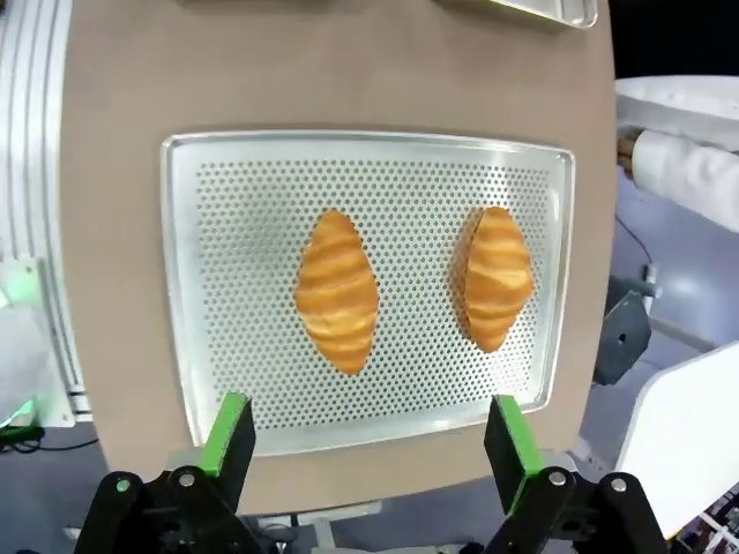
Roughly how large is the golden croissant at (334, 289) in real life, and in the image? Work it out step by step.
True size ≈ 12.7 cm
Opposite edges: (313, 231), (362, 366)
Apparent size = √((362 - 313)² + (366 - 231)²) = 144 px
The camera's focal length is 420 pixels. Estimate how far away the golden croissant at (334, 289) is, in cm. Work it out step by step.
Distance = focal length · true size / apparent size = 420 · 12.7 / 144 = 37.0 cm
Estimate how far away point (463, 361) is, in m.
0.437
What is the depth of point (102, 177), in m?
0.308
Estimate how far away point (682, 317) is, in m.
1.786
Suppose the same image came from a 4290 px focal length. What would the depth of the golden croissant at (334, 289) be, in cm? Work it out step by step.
Distance = focal length · true size / apparent size = 4290 · 12.7 / 144 = 378.4 cm
